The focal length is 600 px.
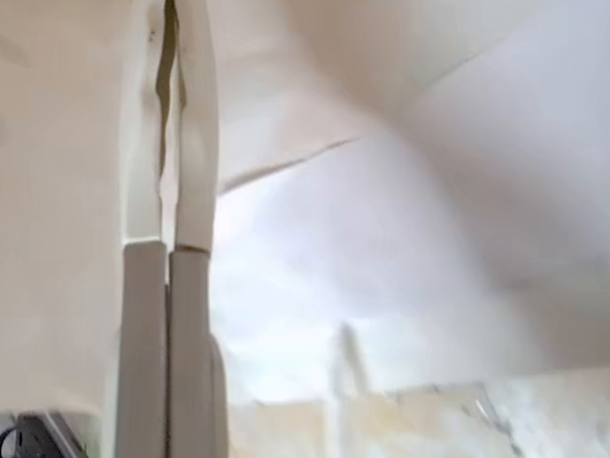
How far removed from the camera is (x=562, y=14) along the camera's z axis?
0.451 ft

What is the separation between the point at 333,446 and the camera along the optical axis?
0.616 feet

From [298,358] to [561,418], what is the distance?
3.01 inches

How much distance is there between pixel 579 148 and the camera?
0.14 m

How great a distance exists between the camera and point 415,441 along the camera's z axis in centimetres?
16.8

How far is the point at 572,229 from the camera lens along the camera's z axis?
0.459ft

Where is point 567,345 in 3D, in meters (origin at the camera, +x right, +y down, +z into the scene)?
(0.052, 0.023, 0.142)

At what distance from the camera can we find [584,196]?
0.451ft

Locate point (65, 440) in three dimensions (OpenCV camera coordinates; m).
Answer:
(-0.143, 0.120, 0.331)

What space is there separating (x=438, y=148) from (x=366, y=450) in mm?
81

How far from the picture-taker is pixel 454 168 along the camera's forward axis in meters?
0.16

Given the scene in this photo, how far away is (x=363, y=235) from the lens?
0.578ft

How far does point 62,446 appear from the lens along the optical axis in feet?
1.09

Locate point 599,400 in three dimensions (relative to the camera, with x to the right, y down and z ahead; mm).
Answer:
(57, 33, 139)
